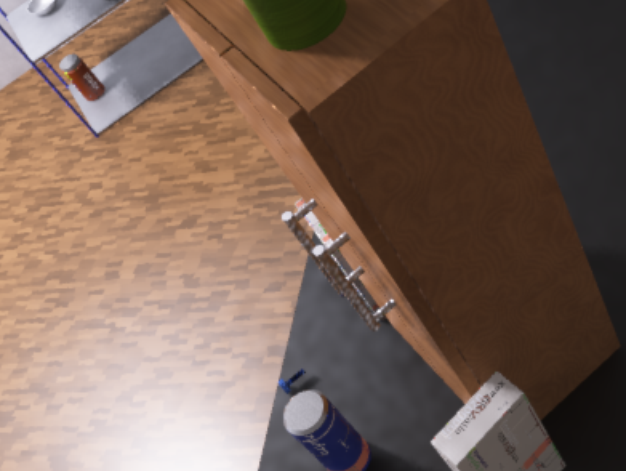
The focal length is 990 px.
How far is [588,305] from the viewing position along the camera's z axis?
1.03 meters

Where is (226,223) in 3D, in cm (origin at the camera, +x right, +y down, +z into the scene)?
(-21.3, -3.1, 249.3)

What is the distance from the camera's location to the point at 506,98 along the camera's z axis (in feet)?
2.58

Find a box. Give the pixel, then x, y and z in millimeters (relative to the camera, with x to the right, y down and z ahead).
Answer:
(500, 450), at (181, 207, 960)

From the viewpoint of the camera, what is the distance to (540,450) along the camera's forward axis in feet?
3.31

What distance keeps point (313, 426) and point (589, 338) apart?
1.027 feet

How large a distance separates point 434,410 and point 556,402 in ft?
0.48

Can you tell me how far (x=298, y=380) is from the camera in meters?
1.27

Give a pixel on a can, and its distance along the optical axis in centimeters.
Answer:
(327,434), 108.2 centimeters

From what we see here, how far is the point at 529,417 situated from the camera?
3.159 feet

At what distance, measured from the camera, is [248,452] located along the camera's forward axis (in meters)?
2.08

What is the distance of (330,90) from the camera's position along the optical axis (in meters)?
0.69

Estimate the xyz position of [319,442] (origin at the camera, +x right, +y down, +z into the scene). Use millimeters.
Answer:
(8, 221, 1085)

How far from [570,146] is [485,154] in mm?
532

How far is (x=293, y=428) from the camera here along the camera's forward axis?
3.526 ft

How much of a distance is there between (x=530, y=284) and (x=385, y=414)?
0.32 metres
